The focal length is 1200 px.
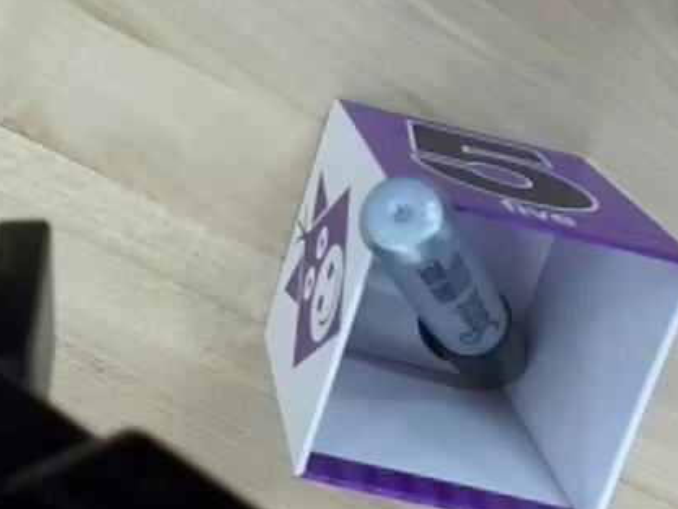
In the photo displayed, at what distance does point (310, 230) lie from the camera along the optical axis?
0.352 meters

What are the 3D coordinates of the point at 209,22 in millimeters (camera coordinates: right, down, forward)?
(-38, -68, 343)

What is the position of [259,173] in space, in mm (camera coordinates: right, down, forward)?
(-24, -25, 363)

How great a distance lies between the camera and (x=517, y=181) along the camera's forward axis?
327 mm

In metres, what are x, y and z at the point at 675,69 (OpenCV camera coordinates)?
(0.098, -0.056, 0.372)

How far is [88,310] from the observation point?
37.1cm

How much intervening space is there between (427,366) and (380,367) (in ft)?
0.063

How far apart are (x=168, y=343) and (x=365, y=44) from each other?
11.2 centimetres

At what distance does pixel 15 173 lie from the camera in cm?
35.1

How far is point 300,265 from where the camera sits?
35.2cm

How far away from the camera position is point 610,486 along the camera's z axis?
32.5 cm

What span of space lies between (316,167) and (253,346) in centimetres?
6.4

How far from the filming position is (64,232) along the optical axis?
0.360 meters

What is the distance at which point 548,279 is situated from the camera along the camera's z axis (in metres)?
0.380

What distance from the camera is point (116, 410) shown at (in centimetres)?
38.6

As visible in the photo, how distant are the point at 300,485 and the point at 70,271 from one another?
0.107m
